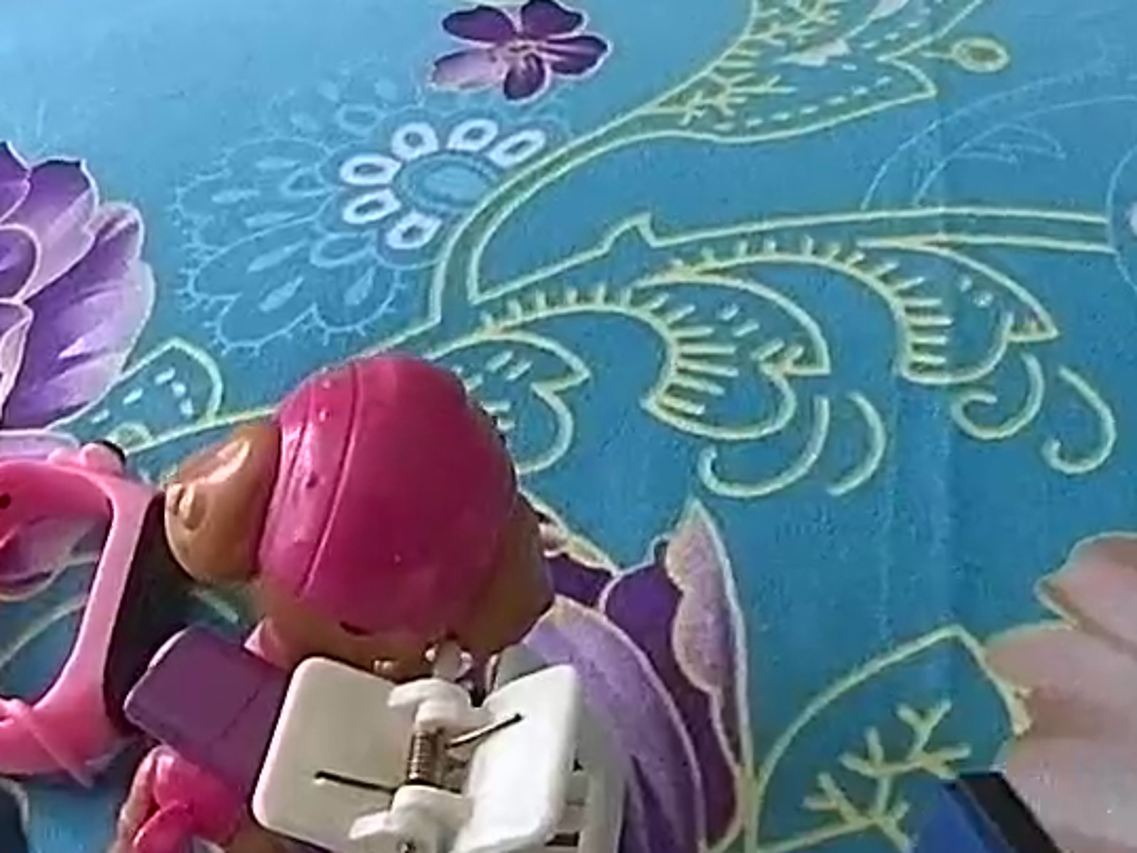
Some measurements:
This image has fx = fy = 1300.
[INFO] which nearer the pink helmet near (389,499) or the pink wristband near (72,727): the pink helmet
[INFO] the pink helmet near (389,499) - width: 3 cm
